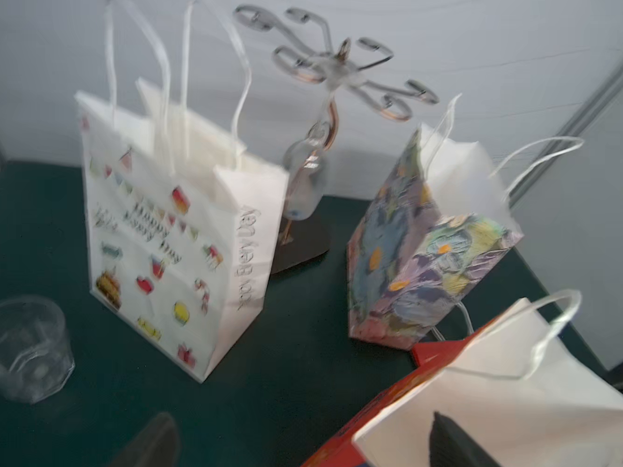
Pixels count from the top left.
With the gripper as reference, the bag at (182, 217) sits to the left.
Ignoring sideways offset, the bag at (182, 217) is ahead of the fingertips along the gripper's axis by 0.21 m.
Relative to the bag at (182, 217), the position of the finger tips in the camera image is lower.
